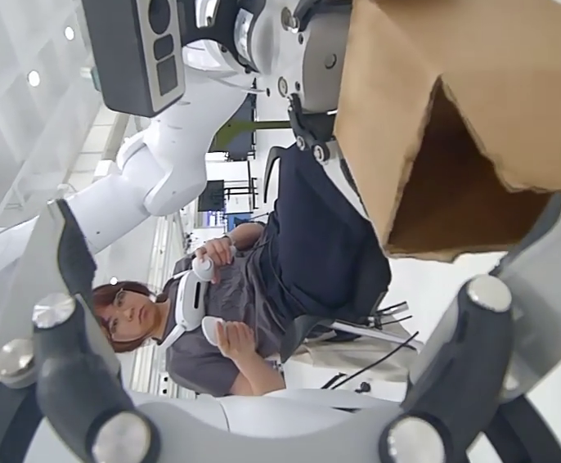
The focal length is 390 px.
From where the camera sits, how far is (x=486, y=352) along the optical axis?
0.229 ft

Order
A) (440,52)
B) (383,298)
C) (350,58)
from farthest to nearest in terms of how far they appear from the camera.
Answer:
1. (383,298)
2. (350,58)
3. (440,52)

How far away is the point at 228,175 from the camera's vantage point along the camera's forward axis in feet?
19.397

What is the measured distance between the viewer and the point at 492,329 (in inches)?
2.85

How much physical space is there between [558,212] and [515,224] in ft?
0.229

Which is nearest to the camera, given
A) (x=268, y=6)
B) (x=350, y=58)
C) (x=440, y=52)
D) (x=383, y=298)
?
(x=440, y=52)

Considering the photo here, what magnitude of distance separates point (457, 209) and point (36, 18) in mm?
7329

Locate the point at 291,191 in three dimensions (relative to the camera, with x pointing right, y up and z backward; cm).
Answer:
(1.8, 8.0, -80.9)

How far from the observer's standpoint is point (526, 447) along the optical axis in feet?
0.260

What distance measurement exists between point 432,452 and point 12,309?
3.47 inches

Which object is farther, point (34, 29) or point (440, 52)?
point (34, 29)

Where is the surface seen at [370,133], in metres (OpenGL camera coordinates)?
(0.035, 0.038, -0.151)

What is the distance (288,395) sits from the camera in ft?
1.819

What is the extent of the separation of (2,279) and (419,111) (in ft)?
1.905

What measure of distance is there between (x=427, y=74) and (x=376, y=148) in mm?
44

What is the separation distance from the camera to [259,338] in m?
1.053

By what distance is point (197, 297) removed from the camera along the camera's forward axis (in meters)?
1.091

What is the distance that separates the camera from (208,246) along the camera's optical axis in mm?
1051

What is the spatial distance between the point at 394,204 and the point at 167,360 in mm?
1122

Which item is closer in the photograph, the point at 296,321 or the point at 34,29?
the point at 296,321

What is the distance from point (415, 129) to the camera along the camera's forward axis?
11.7cm

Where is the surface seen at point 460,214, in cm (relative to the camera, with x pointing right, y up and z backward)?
(6.9, 0.6, -14.9)
